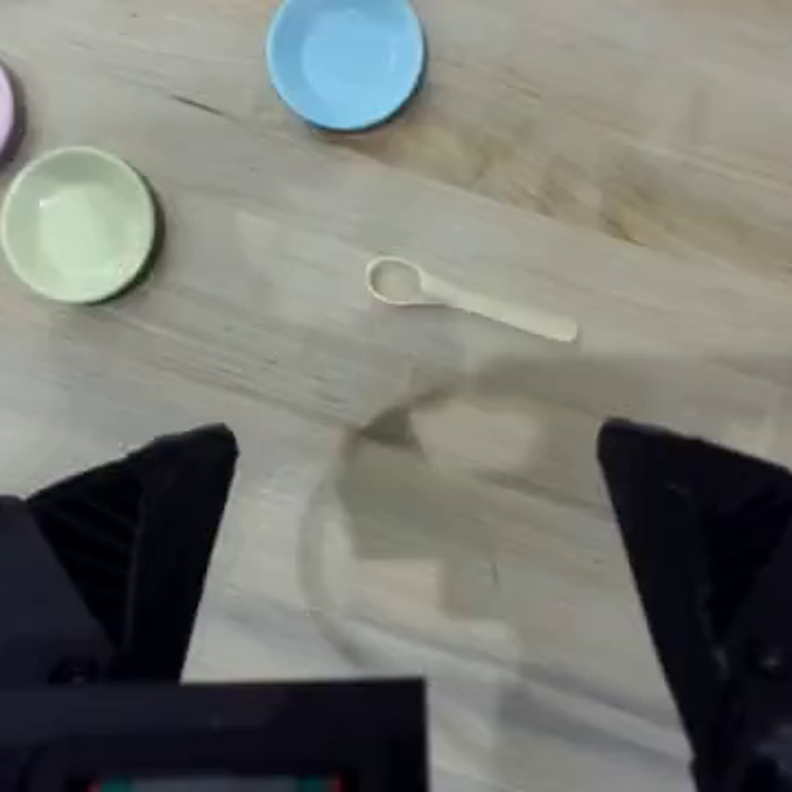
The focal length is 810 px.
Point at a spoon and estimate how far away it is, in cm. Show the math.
Pixel: (403, 284)
Edge pixels: (368, 272), (572, 340)
Apparent size = √((572 - 368)² + (340 - 272)²) = 215 px
Real size ≈ 10.9 cm
Distance from the camera = focal length · real size / apparent size = 810 · 10.9 / 215 = 41.1 cm
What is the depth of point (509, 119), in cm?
41.1
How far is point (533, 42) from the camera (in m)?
0.411
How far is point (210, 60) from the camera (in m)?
0.417
